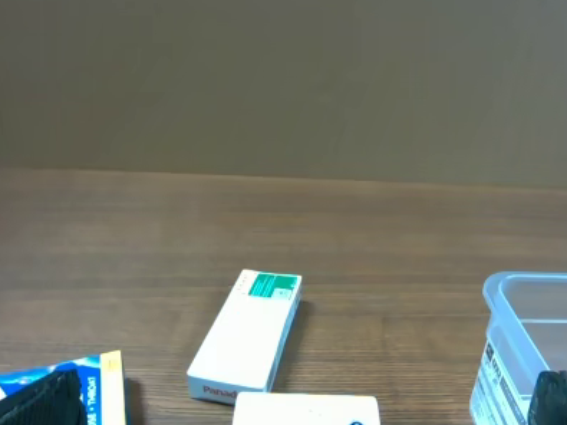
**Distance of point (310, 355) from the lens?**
Approximately 33.8 centimeters.

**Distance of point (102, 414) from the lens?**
Approximately 25.8 centimeters.

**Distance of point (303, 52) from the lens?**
Approximately 55.0 centimeters.

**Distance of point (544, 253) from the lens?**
Approximately 47.4 centimeters.

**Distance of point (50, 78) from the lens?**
Approximately 57.5 centimeters.

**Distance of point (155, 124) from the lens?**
Approximately 59.7 centimeters.

